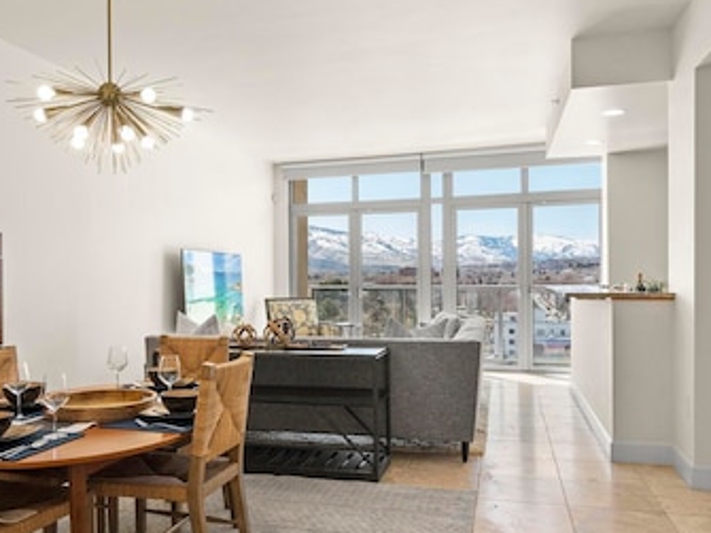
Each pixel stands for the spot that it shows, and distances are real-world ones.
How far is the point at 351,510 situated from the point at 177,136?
4185mm

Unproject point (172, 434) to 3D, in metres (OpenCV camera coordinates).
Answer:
(-0.64, 0.58, 2.18)

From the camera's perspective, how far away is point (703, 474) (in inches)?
148

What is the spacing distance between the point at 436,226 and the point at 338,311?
1.78 m

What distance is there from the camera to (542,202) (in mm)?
8382

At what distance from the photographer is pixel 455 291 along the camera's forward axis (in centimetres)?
866

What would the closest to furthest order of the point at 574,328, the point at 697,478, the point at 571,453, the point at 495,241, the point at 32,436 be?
the point at 32,436 < the point at 697,478 < the point at 571,453 < the point at 574,328 < the point at 495,241

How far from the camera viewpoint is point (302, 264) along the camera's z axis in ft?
30.2

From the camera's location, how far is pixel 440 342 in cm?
432

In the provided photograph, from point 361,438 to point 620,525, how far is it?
1817 mm

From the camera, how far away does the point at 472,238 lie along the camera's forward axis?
8.70 metres

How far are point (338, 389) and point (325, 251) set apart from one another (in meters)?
5.12

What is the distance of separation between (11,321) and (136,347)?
58.0 inches

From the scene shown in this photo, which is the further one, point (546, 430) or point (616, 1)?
point (546, 430)

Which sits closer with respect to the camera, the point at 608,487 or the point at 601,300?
the point at 608,487

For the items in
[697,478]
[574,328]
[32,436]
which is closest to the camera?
[32,436]

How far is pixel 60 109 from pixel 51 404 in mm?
1403

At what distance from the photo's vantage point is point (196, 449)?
2.24 m

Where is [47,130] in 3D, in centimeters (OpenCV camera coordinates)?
(-213, -93, 434)

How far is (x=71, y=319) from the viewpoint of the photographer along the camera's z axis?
4551mm

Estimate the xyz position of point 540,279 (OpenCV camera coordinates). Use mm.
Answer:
(2314, 175, 8419)

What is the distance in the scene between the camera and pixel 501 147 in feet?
27.3

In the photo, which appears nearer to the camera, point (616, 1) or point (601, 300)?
point (616, 1)
